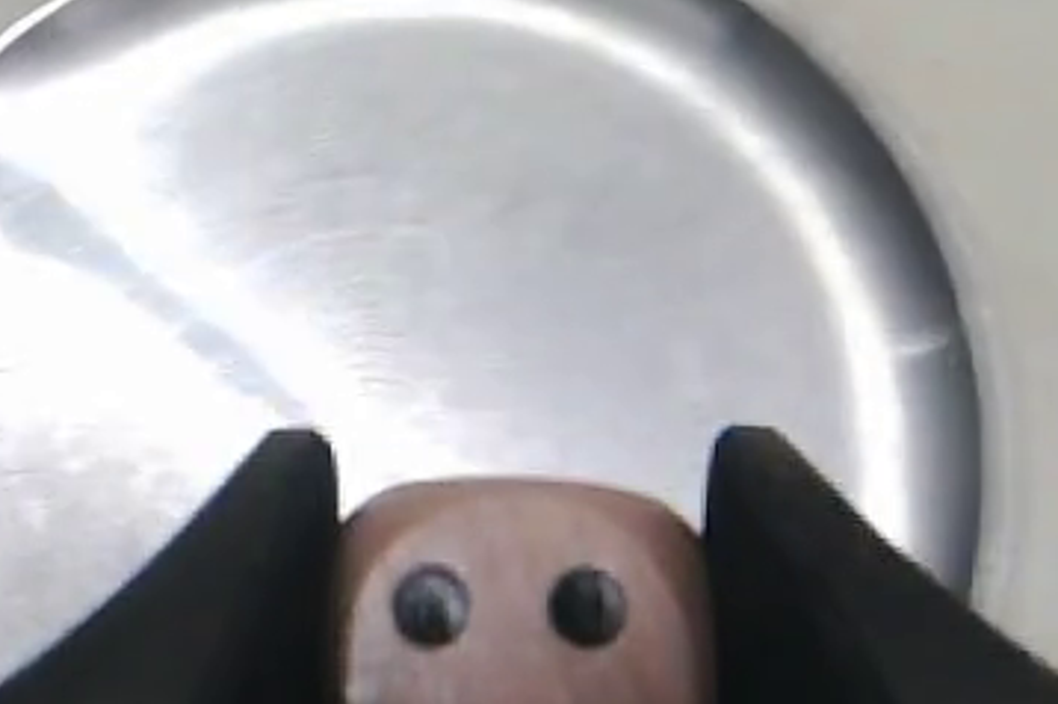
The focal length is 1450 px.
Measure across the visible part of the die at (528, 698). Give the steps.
Physical span ≈ 2.0 cm
Edge pixels: (329, 694), (713, 703)
Span in the image = √((713 − 329)² + (703 − 694)²) = 384 px
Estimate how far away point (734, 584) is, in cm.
10.0
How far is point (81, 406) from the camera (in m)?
0.310
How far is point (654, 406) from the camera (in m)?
0.302
